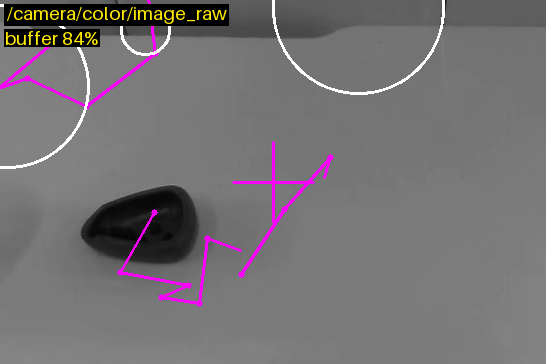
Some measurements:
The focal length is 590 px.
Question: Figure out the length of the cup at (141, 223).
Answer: 0.096 m

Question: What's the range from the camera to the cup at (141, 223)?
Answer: 0.508 m

